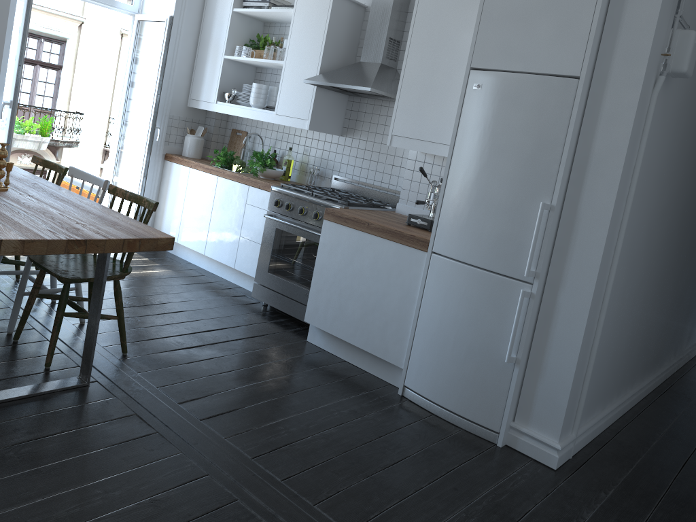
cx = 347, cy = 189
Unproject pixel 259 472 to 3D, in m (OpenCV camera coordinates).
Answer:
(-0.34, 1.09, 2.31)

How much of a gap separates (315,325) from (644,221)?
1.98 m

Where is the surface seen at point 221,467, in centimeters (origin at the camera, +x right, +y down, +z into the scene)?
(-48, 106, 229)

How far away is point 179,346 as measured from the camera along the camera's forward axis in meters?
3.36

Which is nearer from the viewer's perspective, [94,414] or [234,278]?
[94,414]

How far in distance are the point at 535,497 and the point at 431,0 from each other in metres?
2.74

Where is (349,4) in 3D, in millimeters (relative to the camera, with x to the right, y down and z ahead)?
(8, -1409, 4553)

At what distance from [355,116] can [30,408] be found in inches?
119

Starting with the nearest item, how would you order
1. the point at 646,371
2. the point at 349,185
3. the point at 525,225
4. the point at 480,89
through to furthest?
the point at 525,225, the point at 480,89, the point at 646,371, the point at 349,185

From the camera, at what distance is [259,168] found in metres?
4.79

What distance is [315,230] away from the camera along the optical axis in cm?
402

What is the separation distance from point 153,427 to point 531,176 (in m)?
2.02

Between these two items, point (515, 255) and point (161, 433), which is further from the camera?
point (515, 255)

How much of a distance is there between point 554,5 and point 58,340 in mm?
3022

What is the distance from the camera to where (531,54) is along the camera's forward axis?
115 inches

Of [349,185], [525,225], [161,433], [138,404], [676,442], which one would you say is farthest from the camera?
[349,185]

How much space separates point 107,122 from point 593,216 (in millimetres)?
12815

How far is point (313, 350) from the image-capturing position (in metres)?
3.72

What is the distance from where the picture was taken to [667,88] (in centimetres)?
298

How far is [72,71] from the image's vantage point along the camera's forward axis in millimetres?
12858

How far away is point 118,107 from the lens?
18.2ft

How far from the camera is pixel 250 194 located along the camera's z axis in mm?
4680

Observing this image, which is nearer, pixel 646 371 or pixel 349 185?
pixel 646 371
